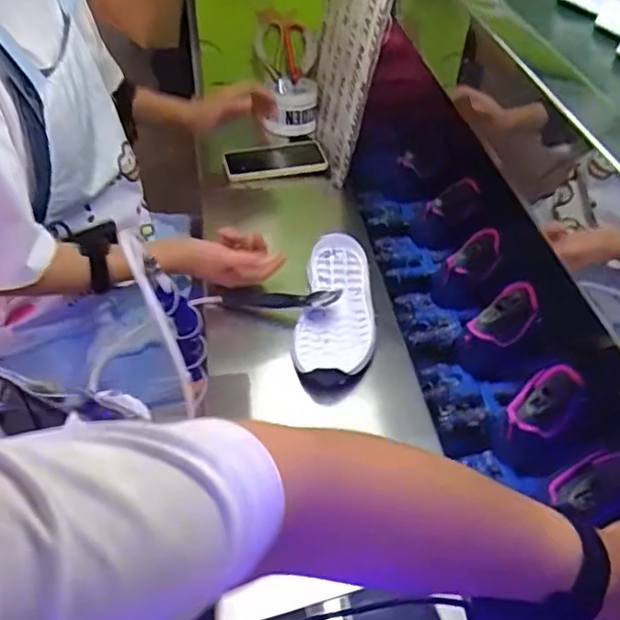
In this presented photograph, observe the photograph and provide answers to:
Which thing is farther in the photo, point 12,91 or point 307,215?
point 307,215

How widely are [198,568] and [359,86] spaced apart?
0.858m

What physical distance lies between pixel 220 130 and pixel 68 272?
18.50 inches

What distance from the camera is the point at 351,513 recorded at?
1.027 ft

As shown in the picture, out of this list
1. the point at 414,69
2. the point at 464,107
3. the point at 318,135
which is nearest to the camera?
the point at 464,107

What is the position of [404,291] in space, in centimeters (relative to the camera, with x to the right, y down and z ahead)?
(14.3, -2.7, 92.0)

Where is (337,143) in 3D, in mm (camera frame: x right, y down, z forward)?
(49, -286, 1099)

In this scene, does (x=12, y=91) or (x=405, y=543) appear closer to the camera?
(x=405, y=543)

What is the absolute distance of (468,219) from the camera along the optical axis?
969mm

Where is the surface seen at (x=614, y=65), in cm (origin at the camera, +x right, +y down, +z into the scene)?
(27.7, -22.0, 57.3)

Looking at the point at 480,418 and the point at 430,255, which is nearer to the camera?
the point at 480,418

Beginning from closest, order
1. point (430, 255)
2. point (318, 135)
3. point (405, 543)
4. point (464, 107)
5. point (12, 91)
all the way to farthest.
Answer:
point (405, 543), point (12, 91), point (430, 255), point (464, 107), point (318, 135)

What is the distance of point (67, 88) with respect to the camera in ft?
2.446

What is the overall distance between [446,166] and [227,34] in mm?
520

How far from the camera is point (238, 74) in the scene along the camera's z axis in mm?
1302

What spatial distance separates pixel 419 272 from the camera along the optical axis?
959 mm

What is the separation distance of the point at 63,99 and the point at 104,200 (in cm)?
16.3

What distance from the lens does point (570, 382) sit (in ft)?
2.099

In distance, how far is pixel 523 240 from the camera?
0.886m

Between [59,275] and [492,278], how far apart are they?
22.62 inches

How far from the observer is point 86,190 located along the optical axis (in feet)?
2.696

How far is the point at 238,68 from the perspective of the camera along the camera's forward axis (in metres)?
1.294

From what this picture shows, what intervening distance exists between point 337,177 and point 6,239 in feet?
1.927
